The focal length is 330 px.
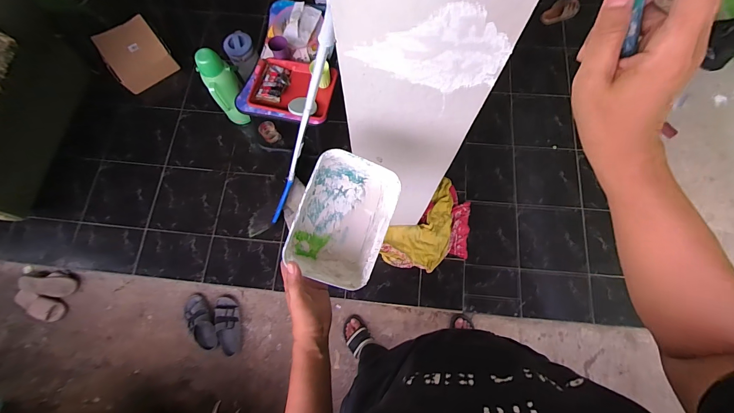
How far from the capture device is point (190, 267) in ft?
4.428

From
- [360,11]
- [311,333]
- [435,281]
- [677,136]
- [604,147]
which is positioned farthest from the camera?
[677,136]

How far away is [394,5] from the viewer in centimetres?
37.5

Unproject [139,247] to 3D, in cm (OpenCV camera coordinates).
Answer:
(-97.9, 17.7, 140.4)

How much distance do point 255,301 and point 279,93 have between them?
2.879 ft

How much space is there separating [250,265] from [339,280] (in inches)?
38.48

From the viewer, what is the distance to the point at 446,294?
1.299 m

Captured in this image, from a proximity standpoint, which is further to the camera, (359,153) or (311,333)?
(359,153)

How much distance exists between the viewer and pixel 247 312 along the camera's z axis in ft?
4.576

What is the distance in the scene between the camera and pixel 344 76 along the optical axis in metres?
0.499

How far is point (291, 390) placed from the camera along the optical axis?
46.9cm

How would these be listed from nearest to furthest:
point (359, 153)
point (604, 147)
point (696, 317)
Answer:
point (604, 147) < point (696, 317) < point (359, 153)

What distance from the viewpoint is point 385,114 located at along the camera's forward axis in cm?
58.8

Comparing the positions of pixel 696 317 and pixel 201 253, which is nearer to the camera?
pixel 696 317

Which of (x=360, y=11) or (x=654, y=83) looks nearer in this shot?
(x=654, y=83)

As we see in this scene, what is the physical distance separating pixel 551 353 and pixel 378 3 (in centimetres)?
147.9

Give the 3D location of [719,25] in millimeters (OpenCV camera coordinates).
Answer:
(1700, -870, 1570)

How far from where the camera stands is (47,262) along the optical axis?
4.543 feet

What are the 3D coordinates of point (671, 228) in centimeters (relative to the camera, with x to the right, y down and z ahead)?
(26.4, 1.9, 28.2)

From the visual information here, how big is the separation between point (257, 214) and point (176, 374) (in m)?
0.717

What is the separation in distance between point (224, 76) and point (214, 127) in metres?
0.309

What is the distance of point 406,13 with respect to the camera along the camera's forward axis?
1.256ft

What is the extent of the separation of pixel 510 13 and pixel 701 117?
1.899m
